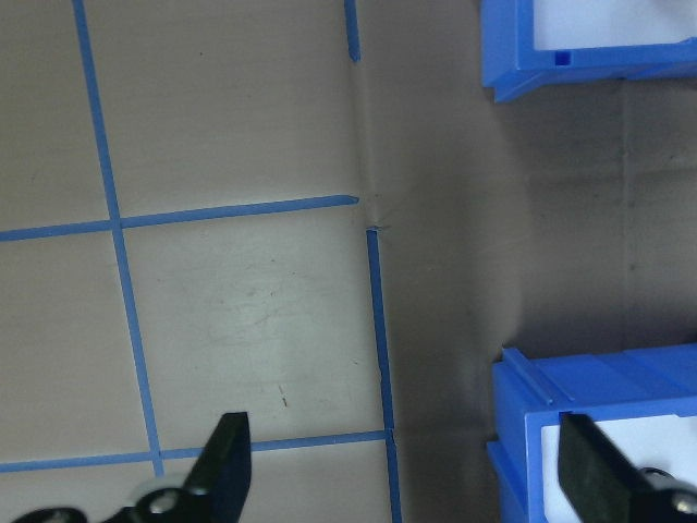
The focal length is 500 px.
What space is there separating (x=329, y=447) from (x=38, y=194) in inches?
14.62

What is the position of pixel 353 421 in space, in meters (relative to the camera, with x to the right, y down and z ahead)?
(0.000, 0.159, 0.505)

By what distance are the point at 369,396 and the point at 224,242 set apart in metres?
0.206

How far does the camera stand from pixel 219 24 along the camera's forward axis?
0.447 metres

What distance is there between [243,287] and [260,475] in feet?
0.646

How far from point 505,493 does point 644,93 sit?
1.294 ft

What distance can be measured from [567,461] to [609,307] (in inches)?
15.64

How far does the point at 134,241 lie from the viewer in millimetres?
479

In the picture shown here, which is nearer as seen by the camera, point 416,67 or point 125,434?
point 416,67

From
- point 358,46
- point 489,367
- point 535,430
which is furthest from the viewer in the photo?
point 489,367

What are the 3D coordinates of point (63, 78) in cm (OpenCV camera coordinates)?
(-26.2, -16.6, 45.6)

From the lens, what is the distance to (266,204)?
18.58 inches

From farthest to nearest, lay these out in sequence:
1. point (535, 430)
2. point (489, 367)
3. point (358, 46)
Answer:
point (489, 367), point (358, 46), point (535, 430)

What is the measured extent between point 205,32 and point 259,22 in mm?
49

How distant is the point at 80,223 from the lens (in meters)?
0.477

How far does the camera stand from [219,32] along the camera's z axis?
17.63 inches

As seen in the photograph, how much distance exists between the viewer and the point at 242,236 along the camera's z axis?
1.565 feet

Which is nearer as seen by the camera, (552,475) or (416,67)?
(552,475)

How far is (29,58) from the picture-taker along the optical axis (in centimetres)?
45.3

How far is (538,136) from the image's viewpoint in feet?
1.506

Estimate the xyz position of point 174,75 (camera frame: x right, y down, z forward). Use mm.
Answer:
(-161, -168, 454)

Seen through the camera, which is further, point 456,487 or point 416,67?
point 456,487

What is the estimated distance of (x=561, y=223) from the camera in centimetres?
47.1
